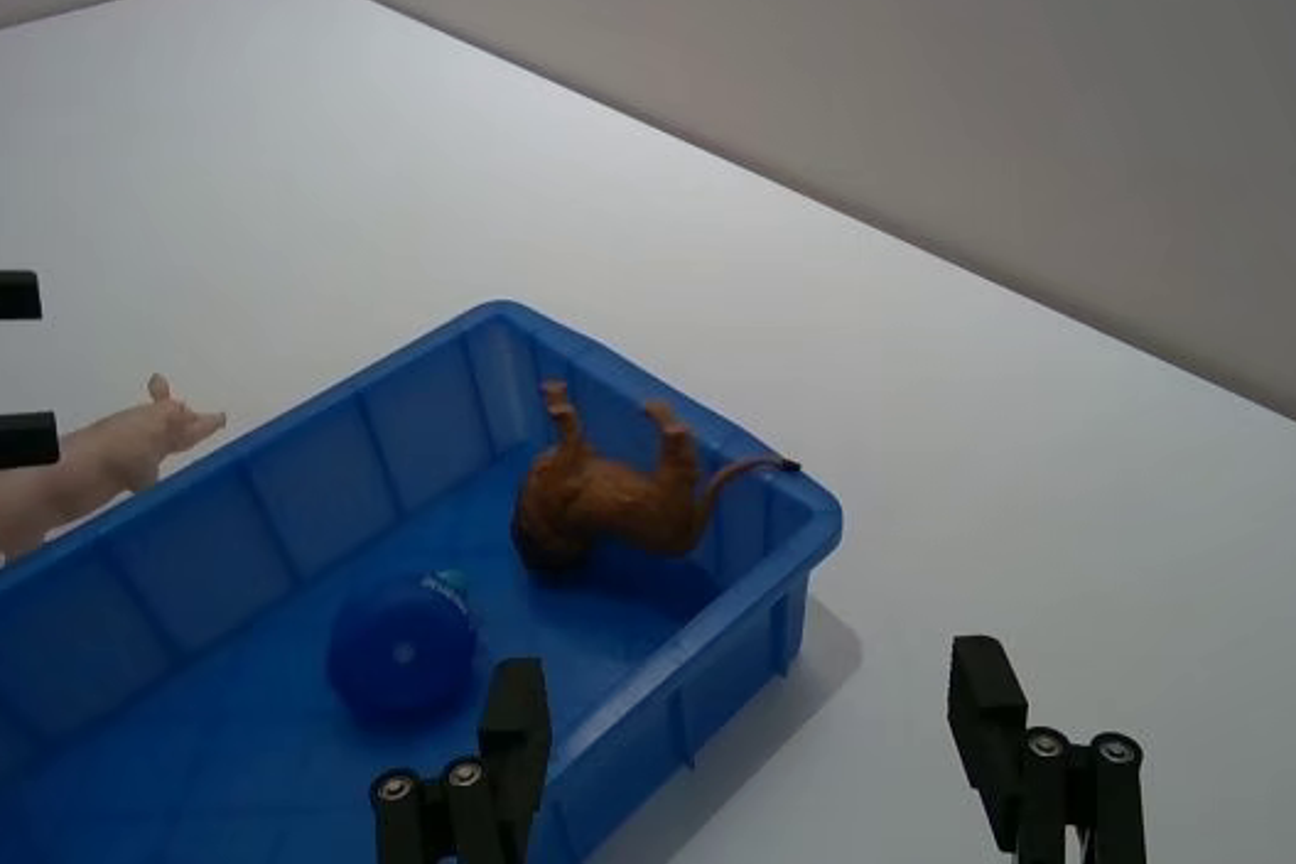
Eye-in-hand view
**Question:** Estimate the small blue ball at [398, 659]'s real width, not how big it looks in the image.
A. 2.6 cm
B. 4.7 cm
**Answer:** B

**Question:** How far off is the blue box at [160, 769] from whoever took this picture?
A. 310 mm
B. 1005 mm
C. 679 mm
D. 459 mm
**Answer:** A

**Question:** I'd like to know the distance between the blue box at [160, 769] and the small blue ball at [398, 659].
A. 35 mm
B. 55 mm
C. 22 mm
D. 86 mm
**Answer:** D

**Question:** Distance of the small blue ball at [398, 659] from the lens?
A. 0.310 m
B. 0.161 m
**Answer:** A

